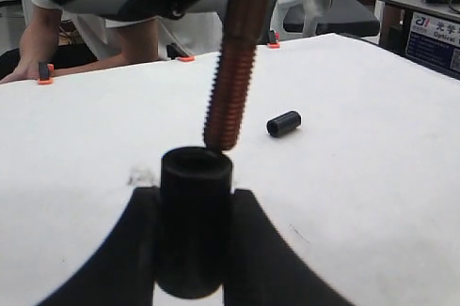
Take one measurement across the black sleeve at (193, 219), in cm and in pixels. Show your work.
Physical size: about 3.5 cm
Edge pixels: (188, 299), (199, 146)
Size in the image = sqrt((199 - 188)^2 + (299 - 146)^2) = 153 px
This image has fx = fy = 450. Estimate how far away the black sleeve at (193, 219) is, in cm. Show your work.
Depth = focal length * physical size / size in the image = 450 * 3.5 / 153 = 10.3 cm
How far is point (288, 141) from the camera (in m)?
0.436
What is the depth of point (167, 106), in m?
0.516
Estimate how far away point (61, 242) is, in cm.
31.2
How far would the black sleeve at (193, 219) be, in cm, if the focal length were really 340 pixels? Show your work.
Depth = focal length * physical size / size in the image = 340 * 3.5 / 153 = 7.8 cm
